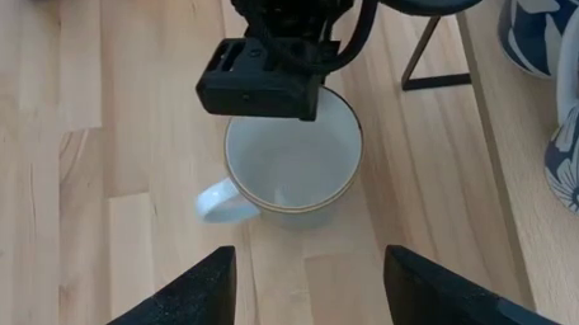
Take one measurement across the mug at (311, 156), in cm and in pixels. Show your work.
Actual span ≈ 8.8 cm
Opposite edges: (224, 153), (360, 158)
Span in pixels = √((360 - 224)² + (158 - 153)²) = 136 px
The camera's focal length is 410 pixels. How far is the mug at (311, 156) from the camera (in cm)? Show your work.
Distance = focal length × actual span / span in pixels = 410 × 8.8 / 136 = 26.5 cm
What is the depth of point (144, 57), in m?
0.442
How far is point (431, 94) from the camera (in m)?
0.404
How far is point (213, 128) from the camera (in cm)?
41.3
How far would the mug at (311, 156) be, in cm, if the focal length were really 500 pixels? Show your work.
Distance = focal length × actual span / span in pixels = 500 × 8.8 / 136 = 32.4 cm
